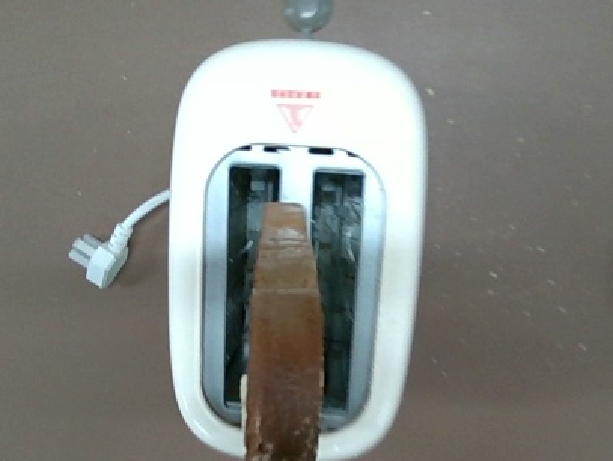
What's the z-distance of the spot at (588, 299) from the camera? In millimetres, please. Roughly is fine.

Around 452 mm

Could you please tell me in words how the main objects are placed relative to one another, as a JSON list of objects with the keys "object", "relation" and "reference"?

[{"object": "bread slice", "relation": "above", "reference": "toaster"}, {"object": "plug", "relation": "next to", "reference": "toaster"}, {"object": "toaster", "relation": "on", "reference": "brown surface"}]

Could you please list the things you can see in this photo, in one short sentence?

I can see a white toaster with a cord and plug, a slice of bread with a brown crust, and some crumbs on a brown surface.

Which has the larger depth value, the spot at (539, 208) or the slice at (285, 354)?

The spot at (539, 208)

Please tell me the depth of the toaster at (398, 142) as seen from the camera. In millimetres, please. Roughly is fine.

Around 284 mm

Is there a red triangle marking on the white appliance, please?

Yes, there is.

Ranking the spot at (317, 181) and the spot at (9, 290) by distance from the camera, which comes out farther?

The spot at (9, 290)

